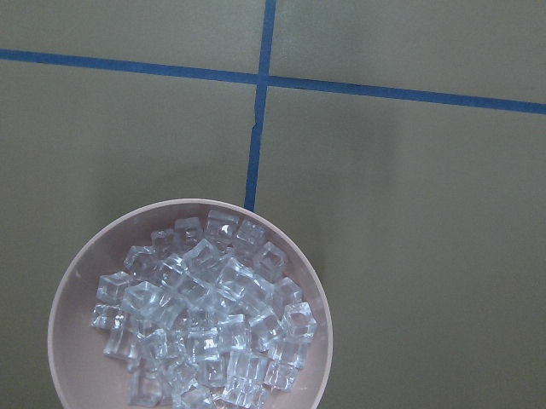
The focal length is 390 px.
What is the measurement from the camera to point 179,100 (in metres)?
0.38

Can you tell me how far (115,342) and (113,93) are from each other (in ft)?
0.76

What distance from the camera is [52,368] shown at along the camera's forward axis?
0.911 ft

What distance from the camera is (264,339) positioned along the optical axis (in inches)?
12.67

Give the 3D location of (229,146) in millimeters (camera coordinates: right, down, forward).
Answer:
(-43, -55, 382)

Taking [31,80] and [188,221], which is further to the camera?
[31,80]

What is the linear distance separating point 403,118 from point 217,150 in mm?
183

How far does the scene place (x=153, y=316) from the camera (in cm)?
31.8

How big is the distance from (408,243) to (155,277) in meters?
0.24

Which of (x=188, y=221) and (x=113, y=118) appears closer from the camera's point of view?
(x=188, y=221)

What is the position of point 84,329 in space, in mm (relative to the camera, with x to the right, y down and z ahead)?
(-151, 101, 315)

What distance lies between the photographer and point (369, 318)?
379 millimetres

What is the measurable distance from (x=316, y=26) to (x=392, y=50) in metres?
0.08

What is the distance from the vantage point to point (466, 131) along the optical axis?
38.5 centimetres

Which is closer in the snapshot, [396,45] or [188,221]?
[188,221]

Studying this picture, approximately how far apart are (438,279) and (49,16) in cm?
45.6

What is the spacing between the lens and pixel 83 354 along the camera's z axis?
1.013ft

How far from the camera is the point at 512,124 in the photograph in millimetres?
386

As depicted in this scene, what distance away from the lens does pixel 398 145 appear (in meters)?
0.38

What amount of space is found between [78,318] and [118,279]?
0.04 meters

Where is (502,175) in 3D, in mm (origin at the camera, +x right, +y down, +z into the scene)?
(222, -27, 384)
